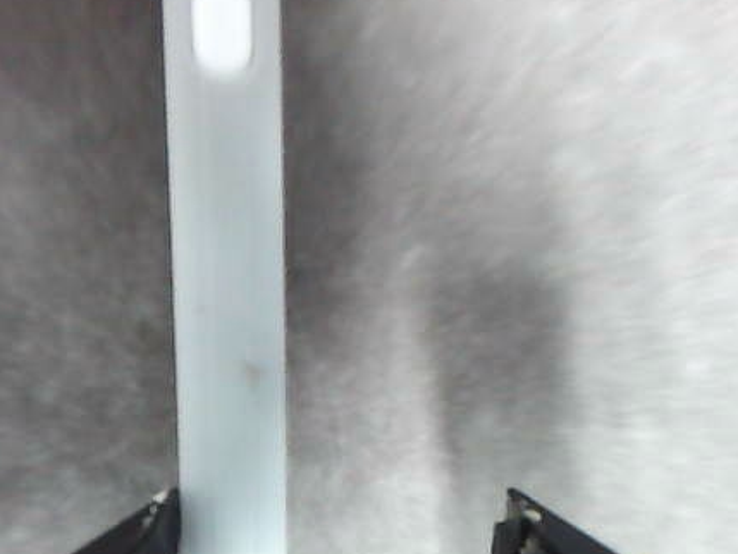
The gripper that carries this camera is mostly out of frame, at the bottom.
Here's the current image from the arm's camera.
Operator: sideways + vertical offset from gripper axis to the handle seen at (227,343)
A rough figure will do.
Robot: Left by 2 centimetres; up by 3 centimetres.
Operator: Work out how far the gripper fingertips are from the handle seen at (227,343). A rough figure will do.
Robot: Roughly 4 centimetres.
